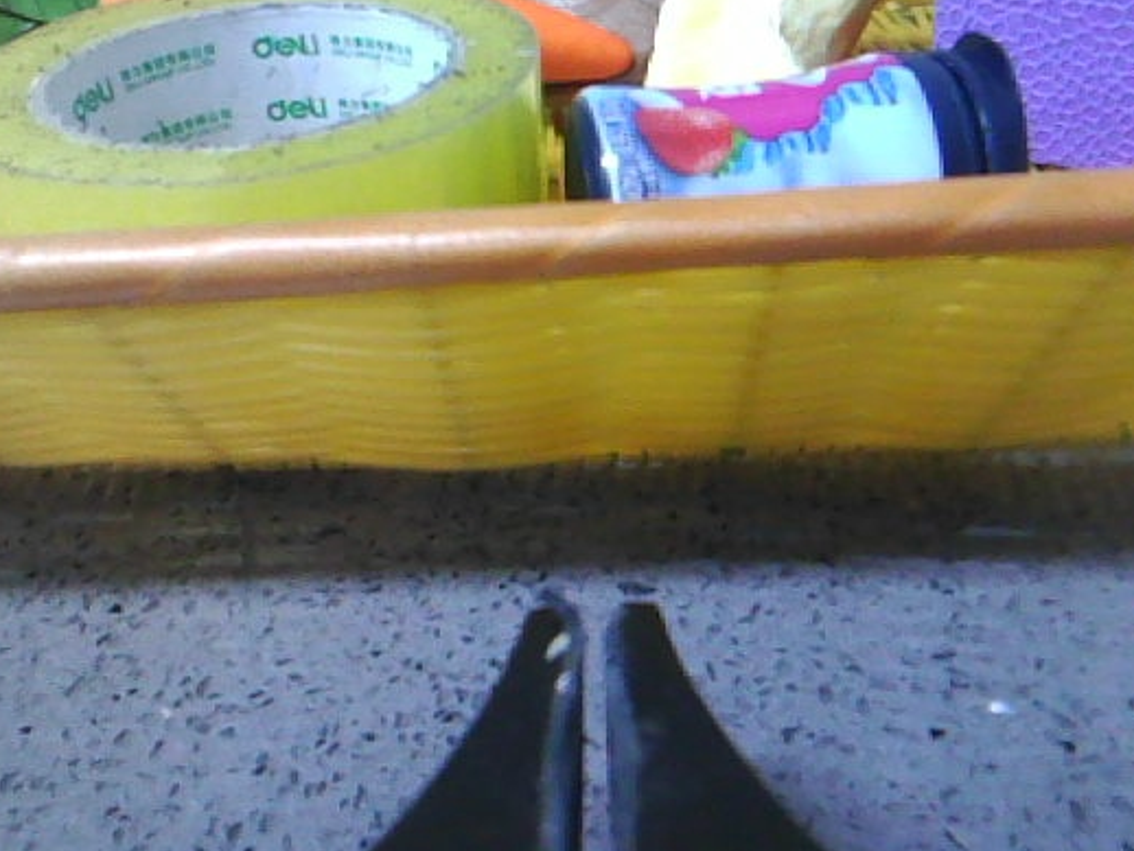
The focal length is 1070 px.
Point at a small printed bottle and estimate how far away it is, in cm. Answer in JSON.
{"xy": [885, 117], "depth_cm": 19.5}
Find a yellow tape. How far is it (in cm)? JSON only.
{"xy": [311, 97], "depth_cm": 25.5}
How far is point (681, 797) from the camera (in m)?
0.078
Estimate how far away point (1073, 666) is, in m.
0.163
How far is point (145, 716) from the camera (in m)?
0.163
